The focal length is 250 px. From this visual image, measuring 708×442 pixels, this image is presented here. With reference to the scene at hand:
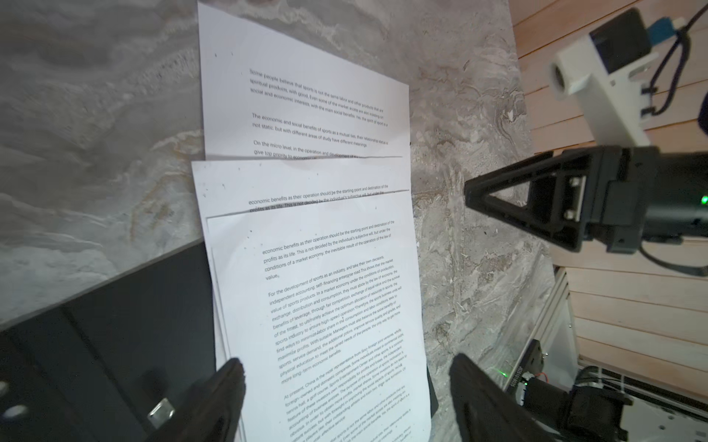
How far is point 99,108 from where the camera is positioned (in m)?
0.143

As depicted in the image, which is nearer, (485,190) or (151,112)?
(151,112)

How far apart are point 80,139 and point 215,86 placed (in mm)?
83

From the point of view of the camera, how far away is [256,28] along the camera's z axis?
0.191m

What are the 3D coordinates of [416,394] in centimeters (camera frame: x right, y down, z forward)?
(8.6, 18.9, 30.2)

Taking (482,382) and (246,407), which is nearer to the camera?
(482,382)

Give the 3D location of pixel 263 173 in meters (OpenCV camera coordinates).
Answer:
(-0.066, -0.040, 0.195)

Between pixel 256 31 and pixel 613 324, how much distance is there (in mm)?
891

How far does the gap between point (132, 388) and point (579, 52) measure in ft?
1.187

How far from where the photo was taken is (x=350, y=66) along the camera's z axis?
24.1 centimetres

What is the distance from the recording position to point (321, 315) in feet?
0.738

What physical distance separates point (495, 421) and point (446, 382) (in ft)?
1.088

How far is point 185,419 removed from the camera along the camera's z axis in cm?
6.6

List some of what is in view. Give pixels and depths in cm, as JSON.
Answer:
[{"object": "top sheet", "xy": [325, 267], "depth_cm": 22.8}]

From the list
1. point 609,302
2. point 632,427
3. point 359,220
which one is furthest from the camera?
point 609,302

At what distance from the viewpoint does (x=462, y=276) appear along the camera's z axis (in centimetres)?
35.9

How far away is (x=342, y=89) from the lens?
0.236 m

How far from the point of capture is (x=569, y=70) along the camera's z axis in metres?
0.178
